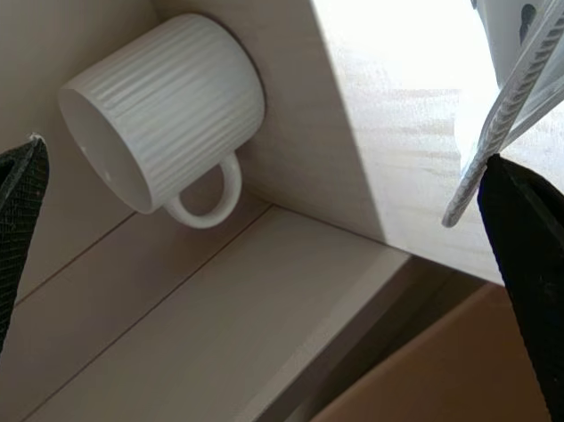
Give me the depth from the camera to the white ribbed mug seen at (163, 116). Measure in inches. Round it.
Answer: 13 in.
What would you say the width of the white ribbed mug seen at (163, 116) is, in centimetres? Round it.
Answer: 12 cm.
